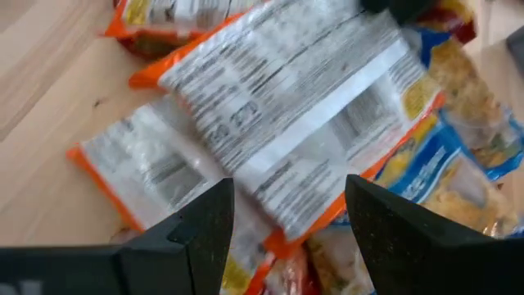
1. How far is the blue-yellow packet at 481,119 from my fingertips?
0.190m
